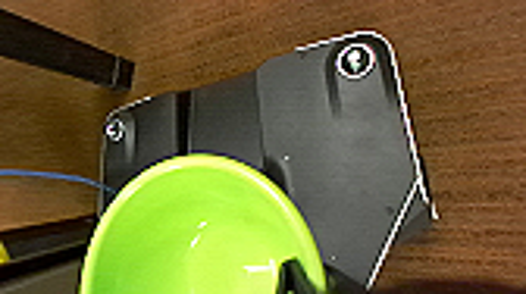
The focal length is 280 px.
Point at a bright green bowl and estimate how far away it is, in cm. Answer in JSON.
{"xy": [201, 229], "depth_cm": 16.7}
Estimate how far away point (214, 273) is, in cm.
16.2
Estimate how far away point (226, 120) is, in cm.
58.7
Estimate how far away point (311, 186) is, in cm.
45.0
